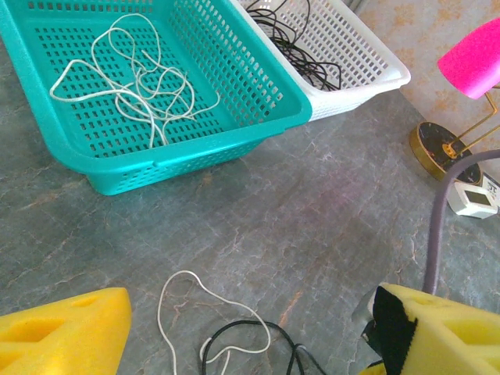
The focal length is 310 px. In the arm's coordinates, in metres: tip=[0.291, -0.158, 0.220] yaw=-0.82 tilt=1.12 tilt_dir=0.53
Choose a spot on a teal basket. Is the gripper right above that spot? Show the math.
Teal basket: pixel (207, 41)
Spot straight below the gripper: (151, 367)
Offset right in the picture ≈ -0.001 m
Offset up in the picture ≈ 0.392 m
Picture right, in the arm's axes = (cos(yaw), sin(yaw)) = (cos(-0.82), sin(-0.82)) = (0.682, -0.731)
Picture up, in the arm's axes = (-sin(yaw), cos(yaw)) = (0.731, 0.682)
Move = offset right * picture right + offset up * picture up = -0.001 * (0.682, -0.731) + 0.392 * (0.731, 0.682) = (0.286, 0.268) m
Goal = tip + move = (0.291, -0.158) + (0.286, 0.268) = (0.577, 0.110) m
Distance to move = sqrt(0.286^2 + 0.268^2) = 0.392 m
Lined up (within 0.02 m)? 0.392 >= 0.02, so no
